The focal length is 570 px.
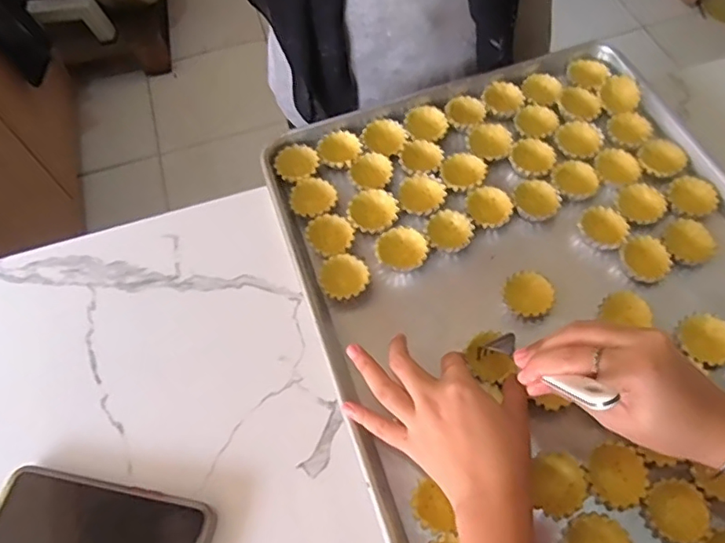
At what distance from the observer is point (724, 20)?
174.3cm

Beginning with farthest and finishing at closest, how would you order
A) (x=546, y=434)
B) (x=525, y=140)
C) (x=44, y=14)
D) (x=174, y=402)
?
(x=44, y=14), (x=525, y=140), (x=174, y=402), (x=546, y=434)

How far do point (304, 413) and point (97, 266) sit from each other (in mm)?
245

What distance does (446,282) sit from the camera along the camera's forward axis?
0.50 meters

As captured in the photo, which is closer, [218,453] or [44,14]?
[218,453]

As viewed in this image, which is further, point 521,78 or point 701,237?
point 521,78

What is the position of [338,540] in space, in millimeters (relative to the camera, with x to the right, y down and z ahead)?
(-16, 193, 411)

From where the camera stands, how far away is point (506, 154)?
0.55 metres

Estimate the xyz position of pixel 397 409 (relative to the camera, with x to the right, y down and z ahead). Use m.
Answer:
(0.025, 0.097, 0.396)

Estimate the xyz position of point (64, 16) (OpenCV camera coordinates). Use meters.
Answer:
(-0.795, -0.686, 1.603)

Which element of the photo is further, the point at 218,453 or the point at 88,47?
the point at 88,47

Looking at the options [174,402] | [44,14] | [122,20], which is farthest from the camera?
[122,20]

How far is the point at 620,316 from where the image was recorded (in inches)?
18.11

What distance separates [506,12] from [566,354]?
400 mm

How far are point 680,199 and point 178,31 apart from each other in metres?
1.85

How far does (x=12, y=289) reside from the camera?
1.769 feet

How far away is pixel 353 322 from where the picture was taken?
1.628 feet

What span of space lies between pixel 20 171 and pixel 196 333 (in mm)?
993

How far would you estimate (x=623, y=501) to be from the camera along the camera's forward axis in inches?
15.35

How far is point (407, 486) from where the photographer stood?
42.4 centimetres

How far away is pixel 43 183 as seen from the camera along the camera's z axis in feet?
4.44

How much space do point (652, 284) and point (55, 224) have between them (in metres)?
1.29

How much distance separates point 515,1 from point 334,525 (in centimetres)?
52.5
